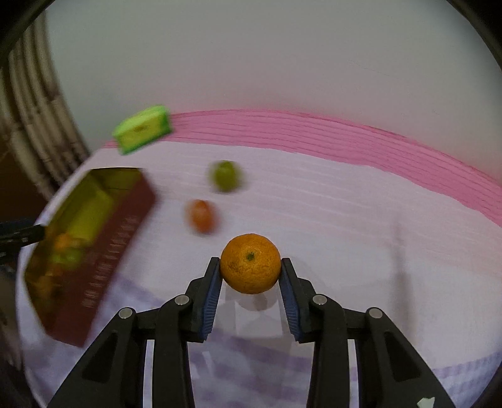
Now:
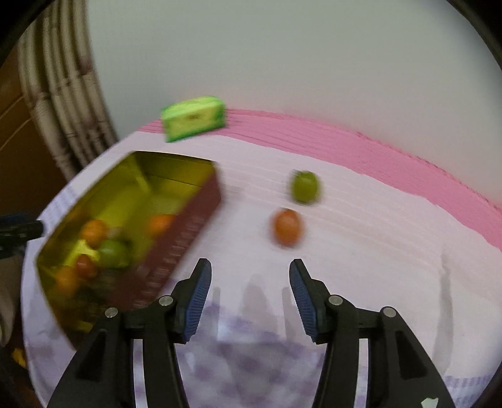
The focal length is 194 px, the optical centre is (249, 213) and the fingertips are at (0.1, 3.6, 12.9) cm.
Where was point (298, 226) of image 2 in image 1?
[210, 214]
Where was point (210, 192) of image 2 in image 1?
[140, 195]
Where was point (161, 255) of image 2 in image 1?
[101, 253]
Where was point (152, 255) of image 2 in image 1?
[94, 253]
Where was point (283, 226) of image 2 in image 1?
[197, 216]
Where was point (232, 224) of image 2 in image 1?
[163, 220]
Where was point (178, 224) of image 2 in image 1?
[112, 226]
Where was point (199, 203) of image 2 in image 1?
[130, 205]
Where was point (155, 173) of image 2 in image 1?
[111, 186]
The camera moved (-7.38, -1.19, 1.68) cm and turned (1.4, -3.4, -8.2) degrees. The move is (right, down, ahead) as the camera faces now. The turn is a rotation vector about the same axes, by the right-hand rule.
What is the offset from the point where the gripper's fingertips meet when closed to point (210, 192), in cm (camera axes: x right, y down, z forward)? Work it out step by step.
In image 1: (140, 195)
Lens distortion: too large to triangulate
Depth ≈ 19.3 cm
Right of the camera ≈ -4.1 cm
Down from the camera ≈ -2.1 cm
From the fingertips = (right, down, depth) - fingertips = (-4.1, -2.1, 19.3) - (0.1, 3.6, 12.9) = (-4.2, -5.7, 6.4) cm
Is that point where the fingertips would close? no
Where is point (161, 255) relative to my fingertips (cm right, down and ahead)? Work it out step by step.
In image 1: (101, 253)
Lens distortion: too large to triangulate
Depth ≈ 14.5 cm
Right of the camera ≈ -7.3 cm
Down from the camera ≈ 3.5 cm
From the fingertips = (right, down, depth) - fingertips = (-7.3, 3.5, 14.5) - (0.1, 3.6, 12.9) = (-7.4, -0.1, 1.6) cm
Is that point where the fingertips would close? no
